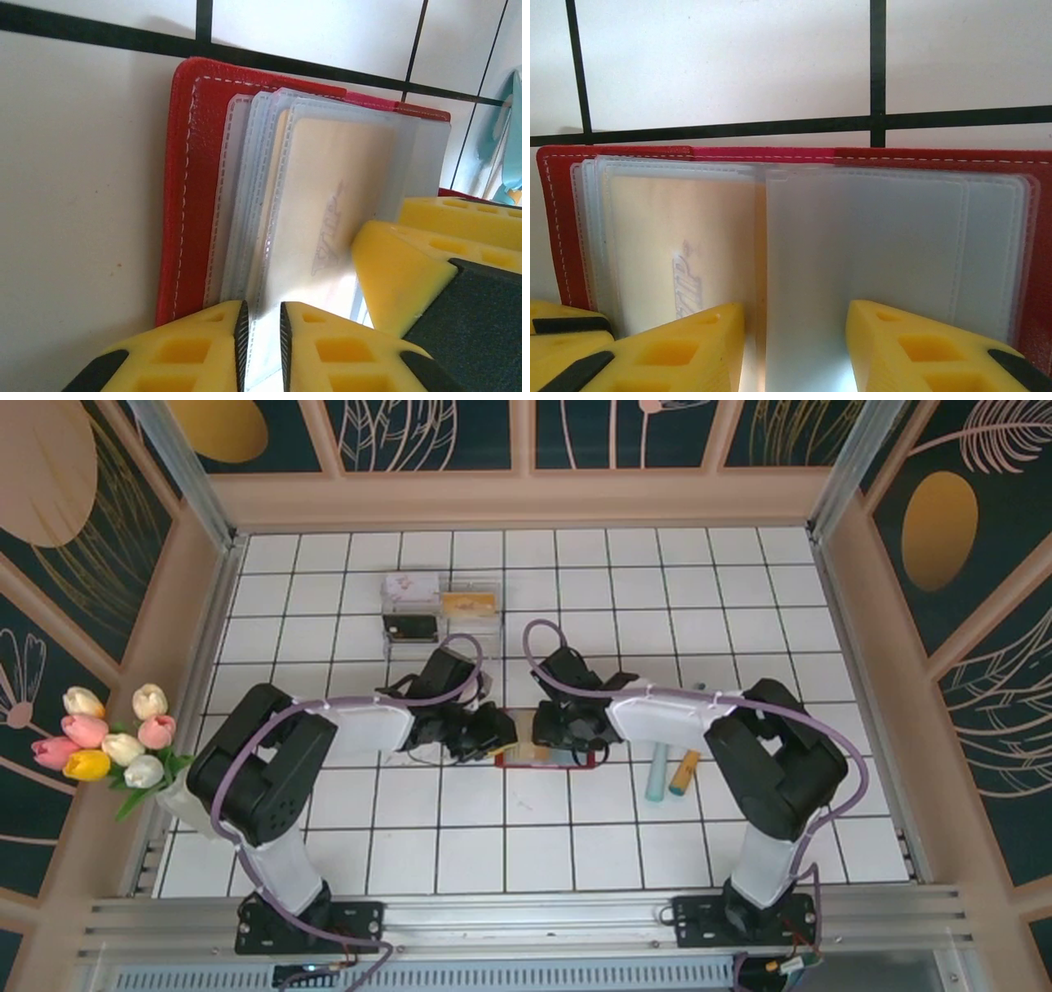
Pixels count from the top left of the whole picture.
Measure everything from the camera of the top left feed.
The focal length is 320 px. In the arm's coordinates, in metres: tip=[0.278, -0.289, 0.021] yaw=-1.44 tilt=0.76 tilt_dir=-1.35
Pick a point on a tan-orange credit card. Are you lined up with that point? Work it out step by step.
Tan-orange credit card: pixel (327, 203)
Where the gripper would land if lowered vertically: (261, 312)
Error right in the picture ≈ 0.029 m
Error up in the picture ≈ 0.026 m
Picture right, in the arm's axes = (cos(yaw), sin(yaw)) = (cos(-1.44), sin(-1.44)) = (0.130, -0.991)
Picture up, in the arm's axes = (-sin(yaw), cos(yaw)) = (0.991, 0.130)
Move = error right × picture right + error up × picture up = 0.029 × (0.130, -0.991) + 0.026 × (0.991, 0.130) = (0.030, -0.025) m
Goal = tip + move = (0.278, -0.289) + (0.030, -0.025) = (0.308, -0.314) m
Length of the move = √(0.030² + (-0.025)²) = 0.039 m
Lined up (within 0.02 m)? 0.039 ≥ 0.02, so no
